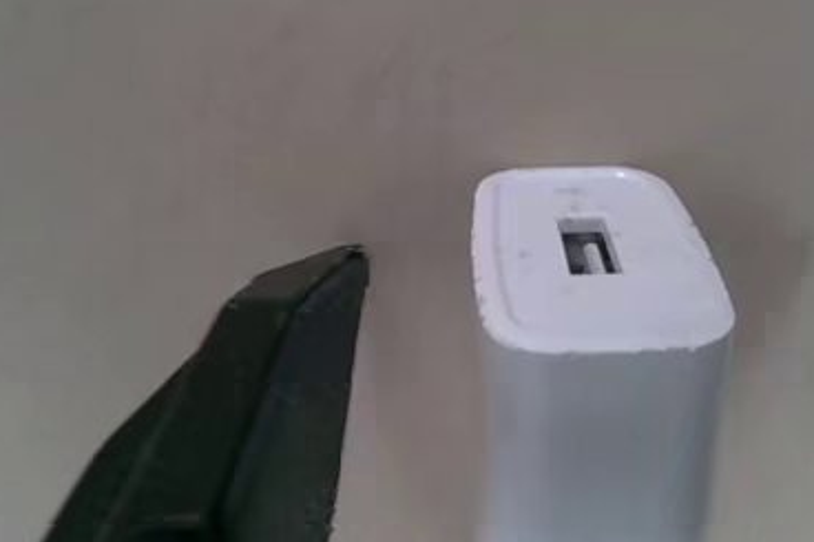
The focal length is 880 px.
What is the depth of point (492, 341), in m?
0.080
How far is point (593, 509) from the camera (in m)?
0.085
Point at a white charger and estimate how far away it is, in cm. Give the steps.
Position in the image: (600, 428)
Opposite edges: (488, 440), (715, 437)
Size in the image = √((715 − 488)² + (440 − 437)²) = 227 px
True size ≈ 2.2 cm
Depth = focal length × true size / size in the image = 880 × 2.2 / 227 = 8.5 cm
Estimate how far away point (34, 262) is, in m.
0.106
